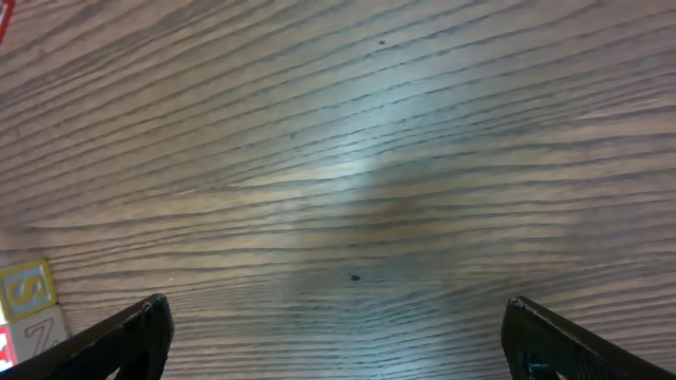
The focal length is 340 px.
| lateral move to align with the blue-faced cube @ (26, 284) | Left: 180 mm |
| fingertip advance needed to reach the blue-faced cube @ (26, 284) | 84 mm |
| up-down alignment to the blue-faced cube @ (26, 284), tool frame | Down: 62 mm |
